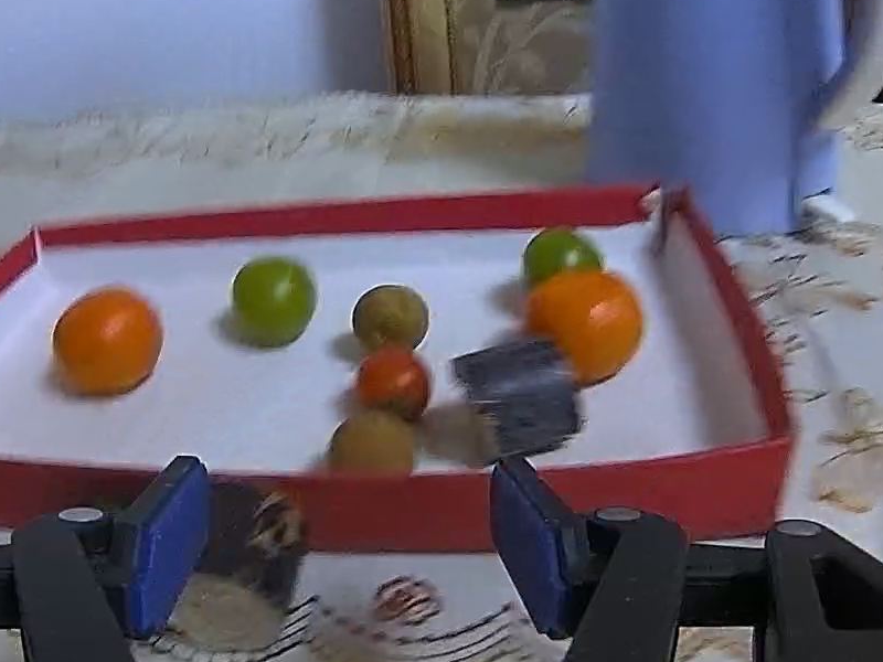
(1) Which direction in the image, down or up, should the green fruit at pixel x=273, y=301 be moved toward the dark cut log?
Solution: down
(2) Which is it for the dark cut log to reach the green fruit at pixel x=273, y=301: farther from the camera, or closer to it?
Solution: farther
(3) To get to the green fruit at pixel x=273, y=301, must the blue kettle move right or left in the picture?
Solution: left
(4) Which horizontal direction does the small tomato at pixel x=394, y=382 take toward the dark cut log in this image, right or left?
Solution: left
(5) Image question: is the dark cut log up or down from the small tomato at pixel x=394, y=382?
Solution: down
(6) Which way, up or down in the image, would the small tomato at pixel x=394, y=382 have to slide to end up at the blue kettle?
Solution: up
